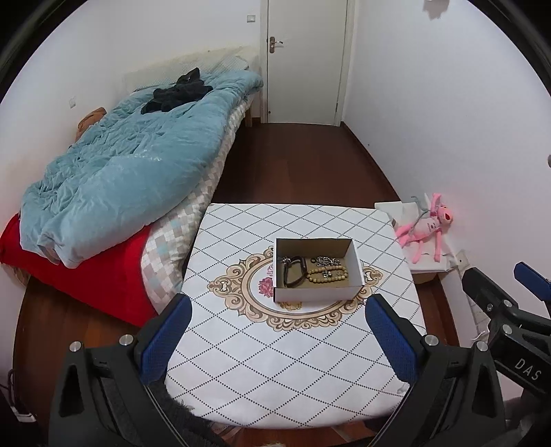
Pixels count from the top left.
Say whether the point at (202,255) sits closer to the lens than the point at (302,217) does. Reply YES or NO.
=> YES.
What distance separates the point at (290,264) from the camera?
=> I'd say 0.48 meters.
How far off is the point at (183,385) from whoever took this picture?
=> 0.29 meters from the camera.
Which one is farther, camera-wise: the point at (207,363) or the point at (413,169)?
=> The point at (413,169) is the more distant one.
